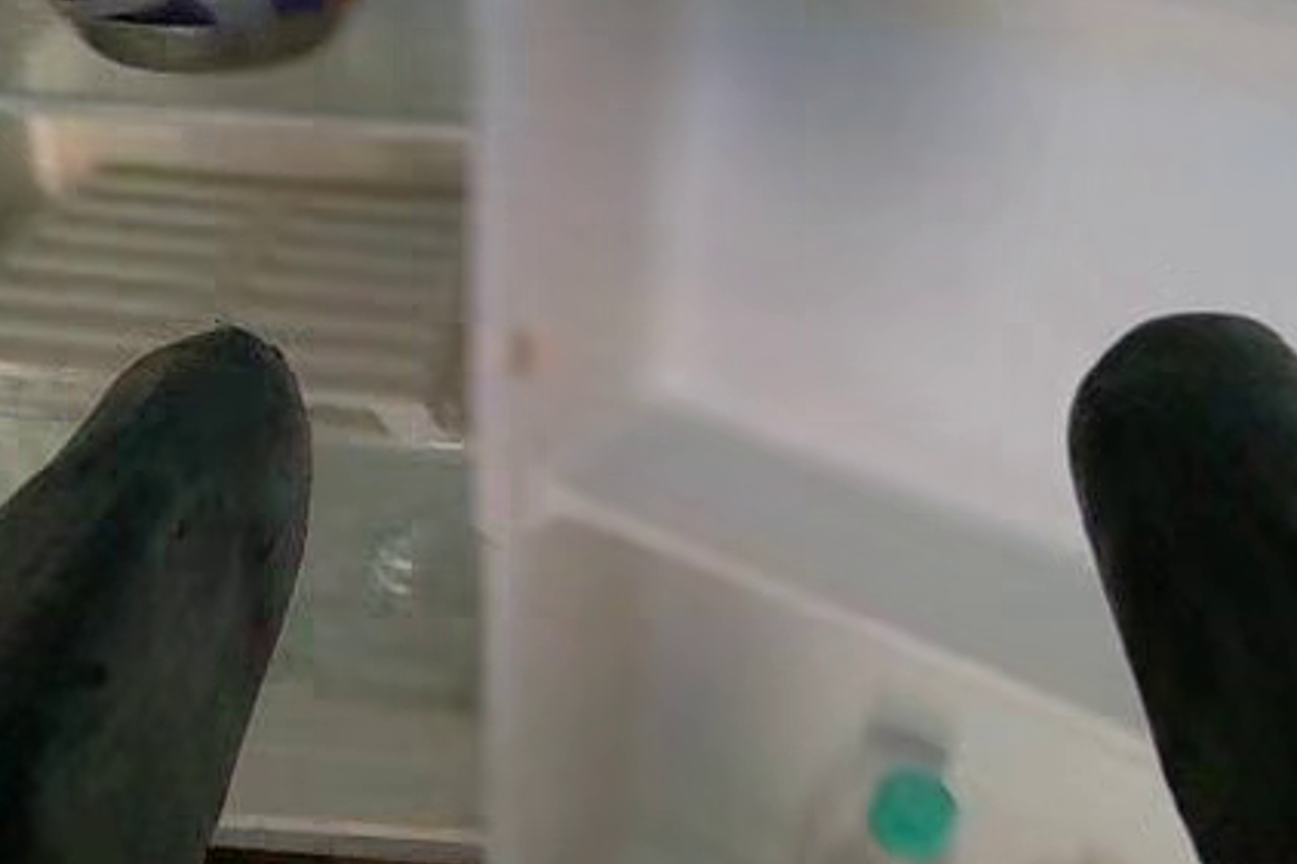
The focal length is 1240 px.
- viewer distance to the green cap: 42.6 cm
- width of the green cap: 2.9 cm
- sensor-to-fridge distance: 33.0 cm
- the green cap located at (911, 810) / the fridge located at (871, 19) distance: 26.7 cm
